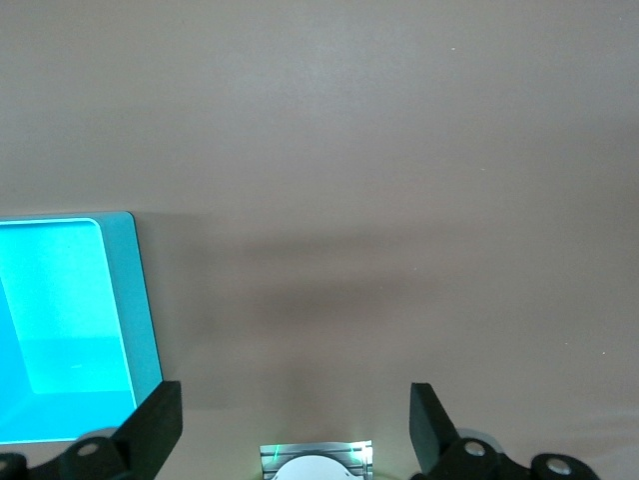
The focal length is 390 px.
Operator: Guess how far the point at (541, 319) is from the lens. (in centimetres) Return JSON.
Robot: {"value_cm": 59.6}
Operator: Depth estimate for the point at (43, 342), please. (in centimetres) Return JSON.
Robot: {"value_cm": 61.4}
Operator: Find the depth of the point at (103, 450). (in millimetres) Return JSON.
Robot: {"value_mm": 103}
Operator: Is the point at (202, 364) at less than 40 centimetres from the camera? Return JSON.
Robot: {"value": false}
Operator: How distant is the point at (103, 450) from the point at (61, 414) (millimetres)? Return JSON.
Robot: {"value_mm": 631}
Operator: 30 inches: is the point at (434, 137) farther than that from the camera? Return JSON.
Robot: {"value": false}
